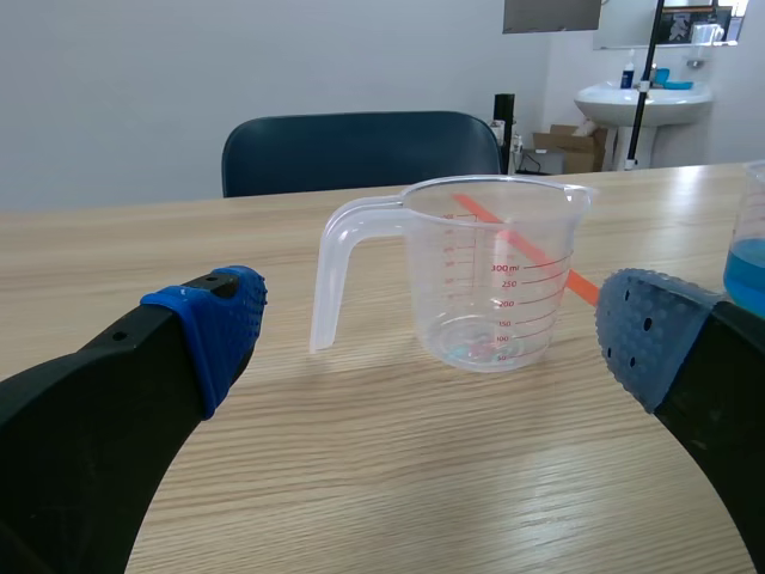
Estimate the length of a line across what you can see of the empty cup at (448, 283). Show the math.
Physical span: about 10.4 cm
Endpoints: (439, 359), (461, 176)
Apparent span = sqrt((461 - 439)^2 + (359 - 176)^2) = 184 px
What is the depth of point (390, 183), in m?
0.748
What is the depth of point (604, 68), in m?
2.368
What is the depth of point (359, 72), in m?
1.773
